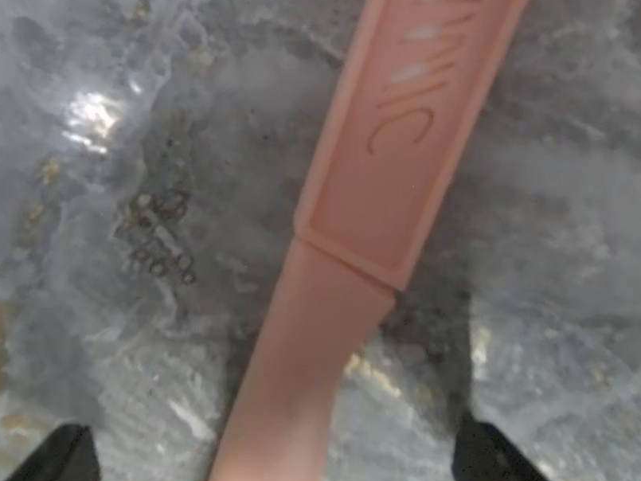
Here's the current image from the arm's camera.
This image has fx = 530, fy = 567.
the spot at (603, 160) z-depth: 8.5 centimeters
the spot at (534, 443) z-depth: 11.2 centimeters
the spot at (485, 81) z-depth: 7.5 centimeters
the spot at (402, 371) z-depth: 10.3 centimeters
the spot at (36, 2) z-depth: 7.1 centimeters
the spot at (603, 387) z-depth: 10.7 centimeters
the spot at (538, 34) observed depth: 7.6 centimeters
